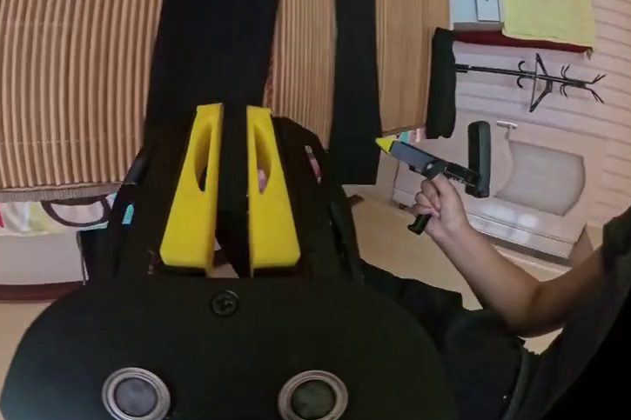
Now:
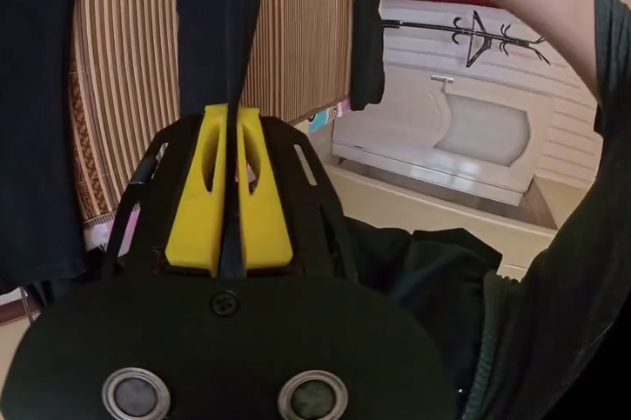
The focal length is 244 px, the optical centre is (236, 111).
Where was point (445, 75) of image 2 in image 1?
[509, 120]
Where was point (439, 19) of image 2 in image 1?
[505, 63]
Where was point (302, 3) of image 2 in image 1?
[391, 37]
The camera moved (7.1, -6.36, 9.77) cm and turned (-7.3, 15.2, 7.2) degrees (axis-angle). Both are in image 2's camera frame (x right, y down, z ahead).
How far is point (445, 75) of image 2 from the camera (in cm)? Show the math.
Same point in image 1: (509, 120)
Lens distortion: too large to triangulate
Depth ≈ 181.3 cm
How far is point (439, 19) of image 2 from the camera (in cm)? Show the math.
Same point in image 1: (505, 63)
Lens distortion: too large to triangulate
Depth ≈ 167.0 cm
